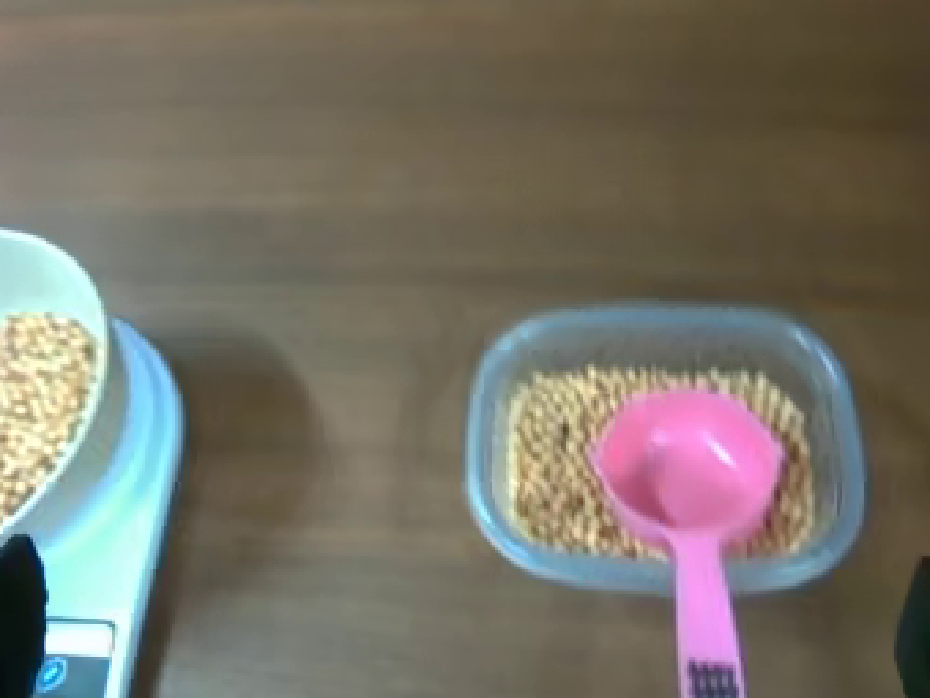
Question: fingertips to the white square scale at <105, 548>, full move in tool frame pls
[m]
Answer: 0.180 m left / 0.226 m down / 0.258 m forward

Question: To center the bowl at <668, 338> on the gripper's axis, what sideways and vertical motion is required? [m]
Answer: 0.086 m right / 0.124 m down

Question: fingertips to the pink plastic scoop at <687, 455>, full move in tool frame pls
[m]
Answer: 0.093 m right / 0.167 m down / 0.255 m forward

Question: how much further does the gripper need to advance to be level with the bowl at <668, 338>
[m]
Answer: 0.285 m

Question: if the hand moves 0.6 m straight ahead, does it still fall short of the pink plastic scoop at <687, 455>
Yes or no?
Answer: no

